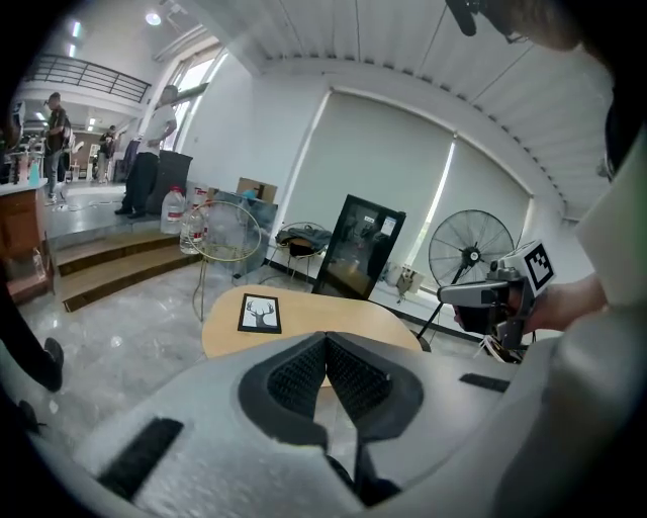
Prompt: The spot at (254, 186) — depth? A rough figure will do.
Response: around 6 ft

Prompt: Depth check: is the spot at (382, 220) in front of the spot at (276, 158) from the camera's point of view? Yes or no?
Response: yes

Prompt: Depth of the spot at (353, 131) from the viewer? A rough figure will do.
Response: around 5 ft

Prompt: 2.4 ft: is the spot at (300, 122) farther than that from the camera? Yes or no?
Response: yes

